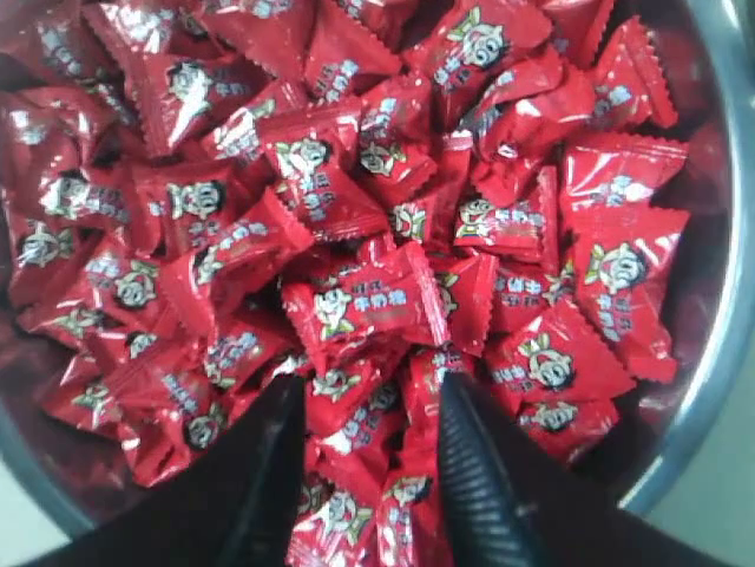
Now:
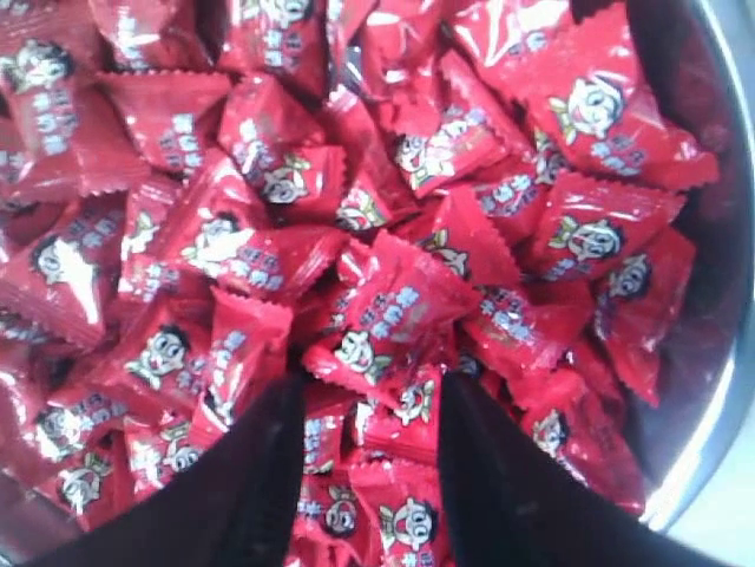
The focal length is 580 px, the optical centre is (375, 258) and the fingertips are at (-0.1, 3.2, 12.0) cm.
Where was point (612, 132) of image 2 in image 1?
[621, 294]
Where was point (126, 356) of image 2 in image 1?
[174, 179]
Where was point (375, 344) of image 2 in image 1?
[350, 310]
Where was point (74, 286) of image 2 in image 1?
[183, 108]
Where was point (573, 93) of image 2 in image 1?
[614, 250]
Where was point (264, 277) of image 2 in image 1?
[315, 203]
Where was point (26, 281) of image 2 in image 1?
[157, 76]
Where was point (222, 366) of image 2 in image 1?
[235, 237]
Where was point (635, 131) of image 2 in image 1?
[637, 304]
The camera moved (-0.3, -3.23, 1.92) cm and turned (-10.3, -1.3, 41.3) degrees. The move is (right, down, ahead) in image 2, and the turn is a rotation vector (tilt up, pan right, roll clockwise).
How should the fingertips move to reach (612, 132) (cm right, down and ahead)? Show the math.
Same point in image 1: (621, 294)
Lens distortion: small
Corrected for the turn = (621, 294) rotated by (10.3, 1.3, -41.3) degrees = (568, 14)
Parallax in y = 14 - 132 = -118 px
Pixels from centre = 14 - 258 = -244 px
Depth = (focal length * move down - pixels from centre * move ahead) / parallax = (580 * (-3.23) - (-244) * 1.92) / (-118) = (-1873.4 - (-468.48)) / (-118) = -1404.92 / (-118) = 11.9 cm
Right of the camera = (x - centre x) * depth / focal length = (612 - 375) * 11.9 / 580 = 4.9 cm
Down from the camera = (y - centre y) * depth / focal length = (132 - 258) * 11.9 / 580 = -2.6 cm
From the fingertips = (right, down, depth) - fingertips = (4.9, -2.6, 11.9) - (-0.1, 3.2, 12.0) = (5.0, -5.8, -0.1) cm
Between the fingers? no
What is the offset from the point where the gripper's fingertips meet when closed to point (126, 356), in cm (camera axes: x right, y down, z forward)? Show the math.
Same point in image 1: (174, 179)
Lens distortion: small
Corrected for the turn = (174, 179) rotated by (10.3, 1.3, -41.3) degrees = (146, 232)
Parallax in y = 232 - 356 = -124 px
Pixels from centre = 232 - 258 = -26 px
Depth = (focal length * move down - pixels from centre * move ahead) / parallax = (580 * (-3.23) - (-26) * 1.92) / (-124) = (-1873.4 - (-49.92)) / (-124) = -1823.48 / (-124) = 14.7 cm
Right of the camera = (x - centre x) * depth / focal length = (126 - 375) * 14.7 / 580 = -6.3 cm
Down from the camera = (y - centre y) * depth / focal length = (356 - 258) * 14.7 / 580 = 2.5 cm
From the fingertips = (right, down, depth) - fingertips = (-6.3, 2.5, 14.7) - (-0.1, 3.2, 12.0) = (-6.2, -0.7, 2.7) cm
Between the fingers? no
